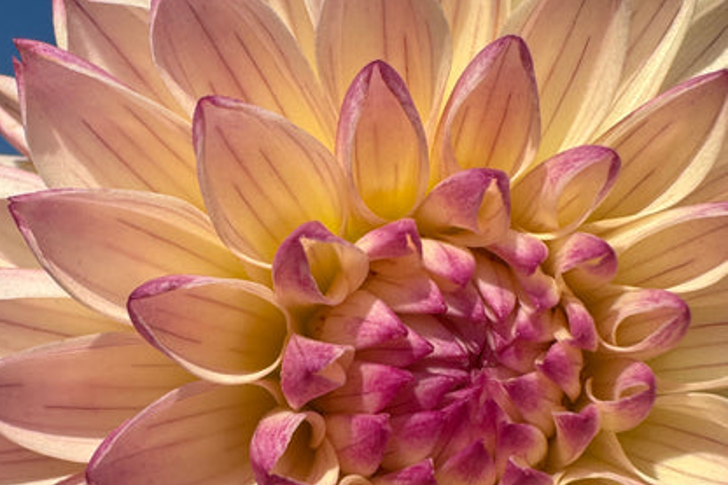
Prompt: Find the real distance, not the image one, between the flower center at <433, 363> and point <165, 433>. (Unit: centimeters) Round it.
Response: 5 cm.

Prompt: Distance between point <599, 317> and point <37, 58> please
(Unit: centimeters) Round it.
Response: 10 cm.

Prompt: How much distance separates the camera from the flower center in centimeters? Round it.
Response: 26 cm.

